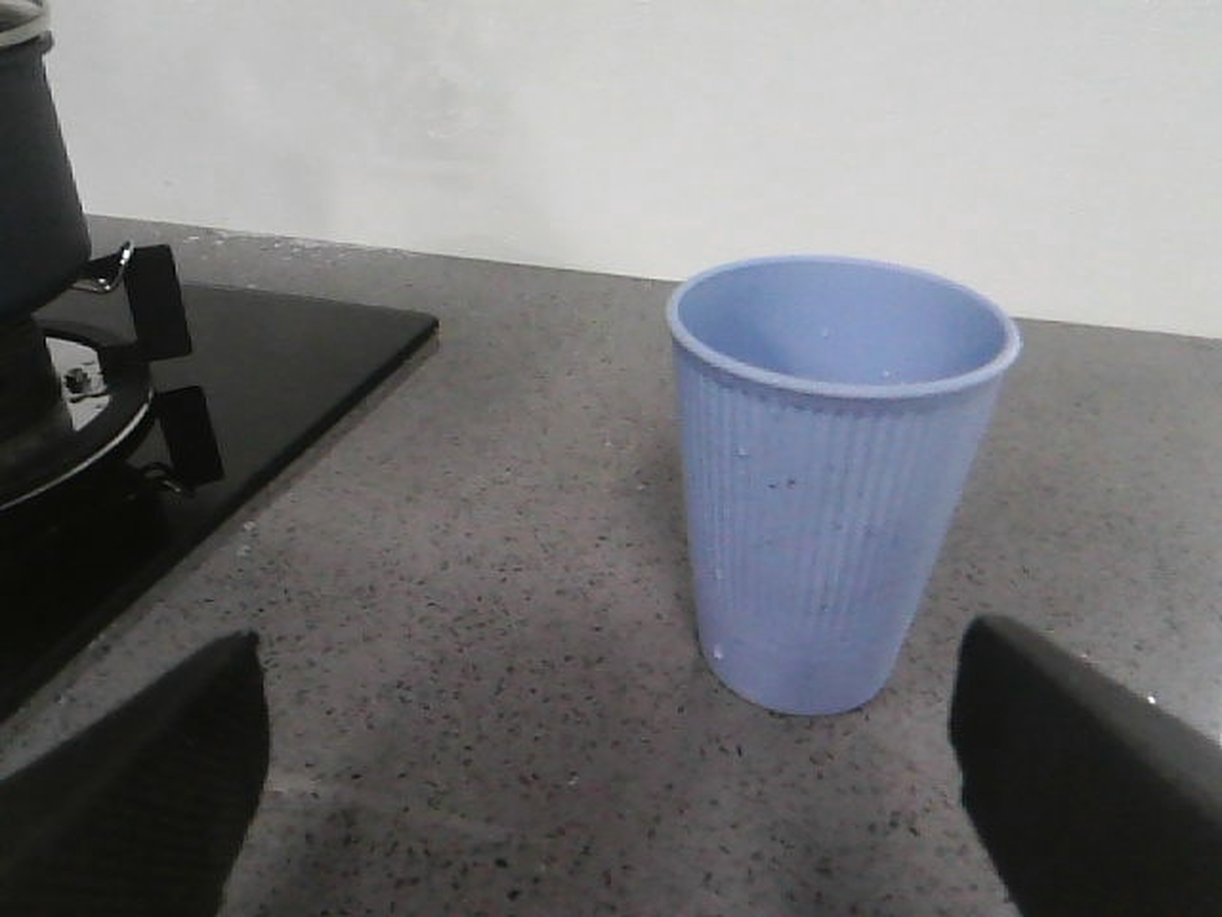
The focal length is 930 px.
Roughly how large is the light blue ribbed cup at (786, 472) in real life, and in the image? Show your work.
True size ≈ 11.9 cm
Endpoints: (709, 666), (871, 260)
Size in the image = √((871 − 709)² + (666 − 260)²) = 437 px
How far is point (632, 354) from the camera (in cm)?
45.0
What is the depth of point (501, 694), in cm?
26.0
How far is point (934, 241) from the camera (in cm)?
48.2
